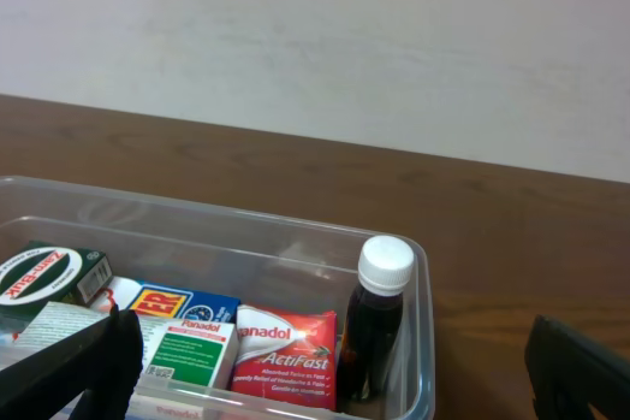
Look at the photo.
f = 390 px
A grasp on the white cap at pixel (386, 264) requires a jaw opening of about 28mm.
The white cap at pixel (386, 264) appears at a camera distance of 204mm.
